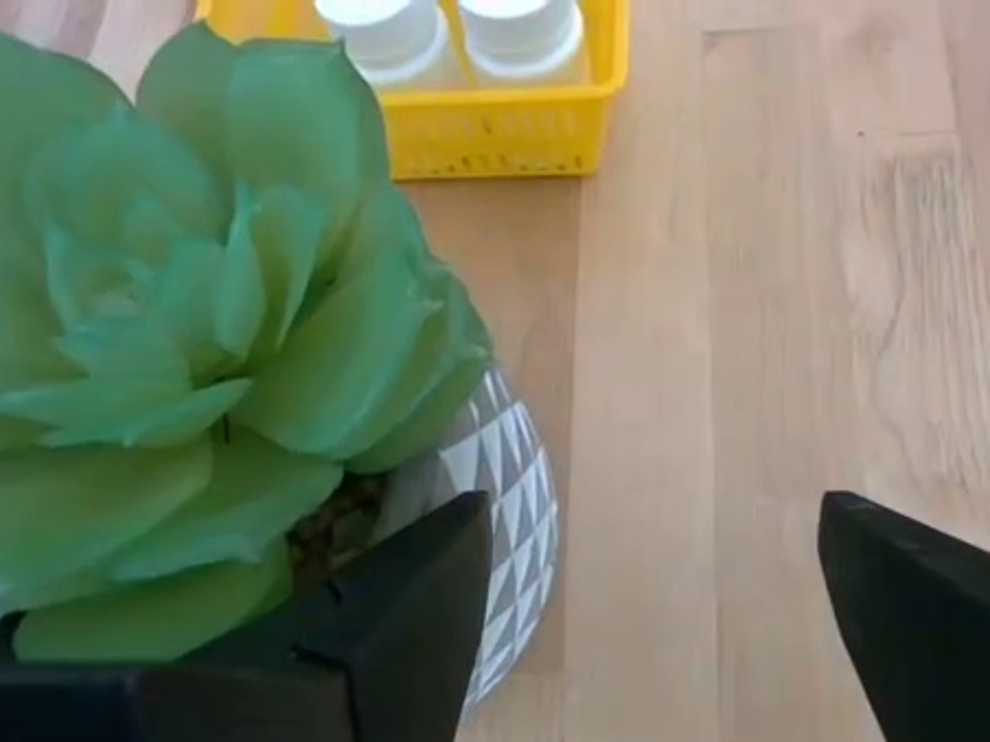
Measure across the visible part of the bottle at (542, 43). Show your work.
True span ≈ 3.8 cm
Edge pixels: (465, 43), (585, 43)
Apparent span = 585 - 465 = 120 px
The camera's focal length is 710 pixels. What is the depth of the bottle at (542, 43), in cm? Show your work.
Distance = focal length * true span / apparent span = 710 * 3.8 / 120 = 22.5 cm
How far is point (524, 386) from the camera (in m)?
0.25
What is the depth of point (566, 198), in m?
0.27
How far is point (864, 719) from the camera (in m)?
0.20
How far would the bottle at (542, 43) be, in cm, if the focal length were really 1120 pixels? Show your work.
Distance = focal length * true span / apparent span = 1120 * 3.8 / 120 = 35.5 cm
